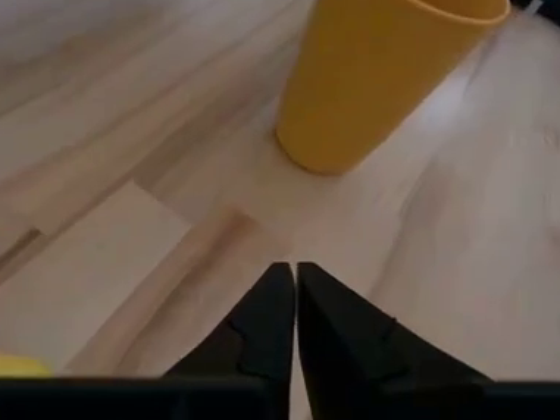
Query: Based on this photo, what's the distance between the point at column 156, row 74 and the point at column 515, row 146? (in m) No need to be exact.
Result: 0.29 metres.
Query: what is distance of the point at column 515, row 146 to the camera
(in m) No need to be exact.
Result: 0.39 metres.
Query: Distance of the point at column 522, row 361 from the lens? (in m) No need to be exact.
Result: 0.27 metres.
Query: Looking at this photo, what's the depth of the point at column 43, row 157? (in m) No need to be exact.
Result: 0.23 metres.
